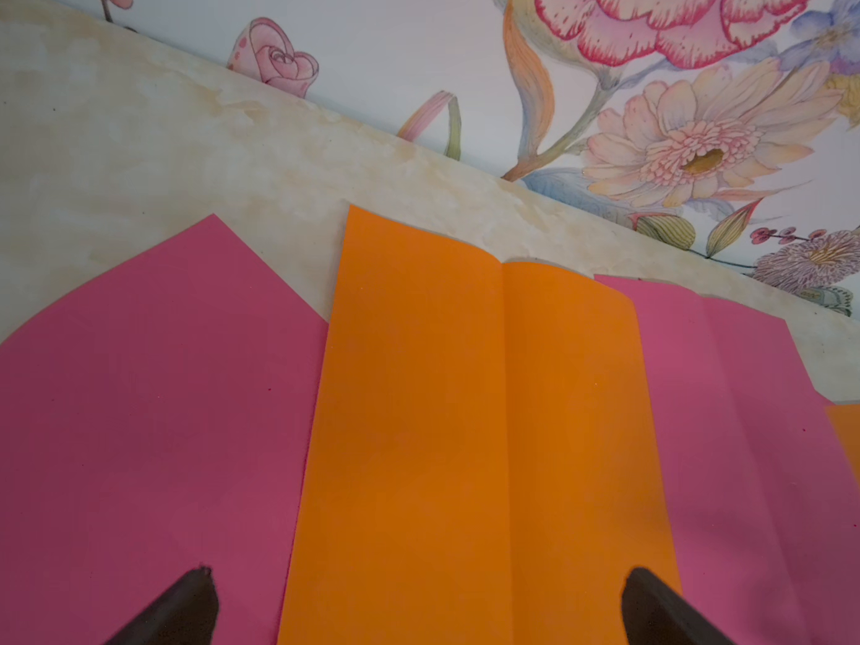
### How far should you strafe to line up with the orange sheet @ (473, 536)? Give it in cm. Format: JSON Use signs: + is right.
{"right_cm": 2.5}

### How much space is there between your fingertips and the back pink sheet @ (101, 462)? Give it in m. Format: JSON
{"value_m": 0.136}

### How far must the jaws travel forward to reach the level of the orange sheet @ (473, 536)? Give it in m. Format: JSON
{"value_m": 0.078}

